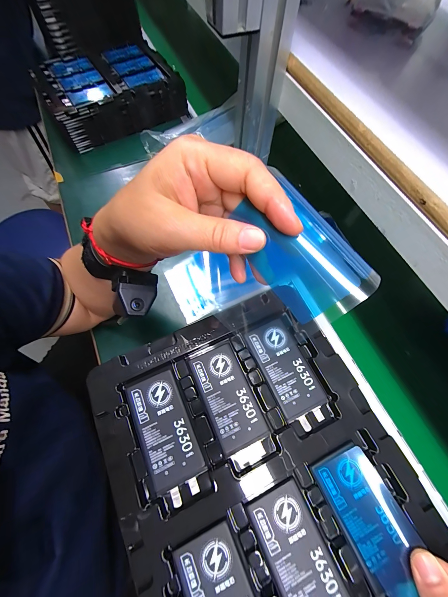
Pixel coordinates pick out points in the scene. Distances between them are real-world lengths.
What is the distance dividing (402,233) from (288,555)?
0.889 feet

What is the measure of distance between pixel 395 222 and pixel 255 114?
0.215 meters

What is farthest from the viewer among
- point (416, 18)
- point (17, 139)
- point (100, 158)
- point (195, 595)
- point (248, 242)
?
point (17, 139)

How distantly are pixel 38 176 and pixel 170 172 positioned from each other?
0.995 metres

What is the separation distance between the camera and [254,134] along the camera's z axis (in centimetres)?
32.9

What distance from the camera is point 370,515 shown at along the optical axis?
0.613 feet

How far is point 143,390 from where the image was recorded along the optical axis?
219mm

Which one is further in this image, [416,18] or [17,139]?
[17,139]

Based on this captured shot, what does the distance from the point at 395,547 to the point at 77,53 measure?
946 millimetres

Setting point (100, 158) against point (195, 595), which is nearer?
point (195, 595)

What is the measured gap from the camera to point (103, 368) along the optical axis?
22.4 centimetres

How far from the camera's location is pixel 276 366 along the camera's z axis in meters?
0.229

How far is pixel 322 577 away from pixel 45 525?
20.8 centimetres

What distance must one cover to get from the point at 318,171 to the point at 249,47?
1.341 ft

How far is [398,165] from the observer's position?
0.203 m

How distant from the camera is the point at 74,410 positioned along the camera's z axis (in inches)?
10.38

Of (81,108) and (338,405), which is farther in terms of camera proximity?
(81,108)

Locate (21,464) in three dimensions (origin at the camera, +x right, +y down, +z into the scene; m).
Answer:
(-0.154, 0.126, 0.188)

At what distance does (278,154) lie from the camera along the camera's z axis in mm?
589

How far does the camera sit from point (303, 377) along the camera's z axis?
0.741ft

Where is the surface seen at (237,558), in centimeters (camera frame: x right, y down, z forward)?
(0.9, 18.5, 17.6)

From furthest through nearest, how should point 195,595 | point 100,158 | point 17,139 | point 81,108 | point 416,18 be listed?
1. point 17,139
2. point 100,158
3. point 81,108
4. point 416,18
5. point 195,595

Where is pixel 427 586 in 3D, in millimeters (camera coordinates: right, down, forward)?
(123, 175, 150)
